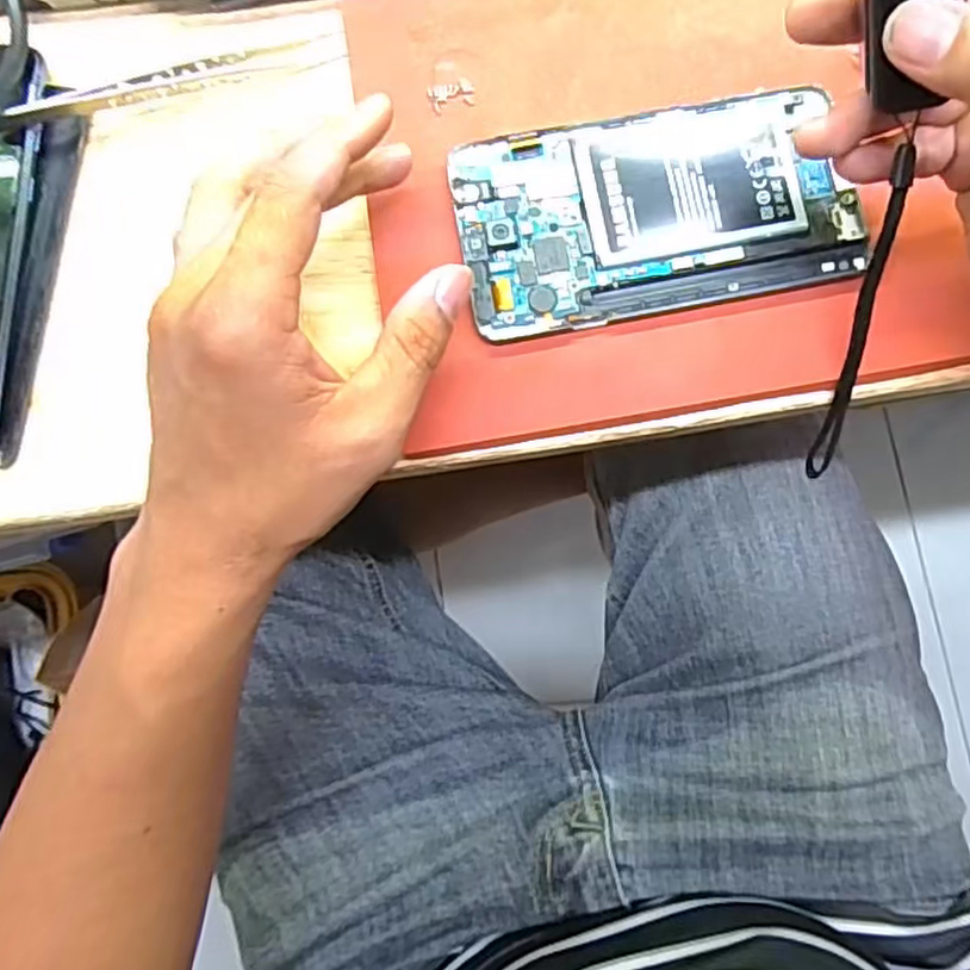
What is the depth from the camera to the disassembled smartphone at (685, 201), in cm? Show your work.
Edge pixels: (460, 254), (848, 184)
Physical size parallel to the image plane: about 14.7 cm
Size in the image = sqrt((848 - 460)^2 + (254 - 184)^2) = 394 px
Focal length: about 790 px
Distance = focal length * physical size / size in the image = 790 * 14.7 / 394 = 29.5 cm
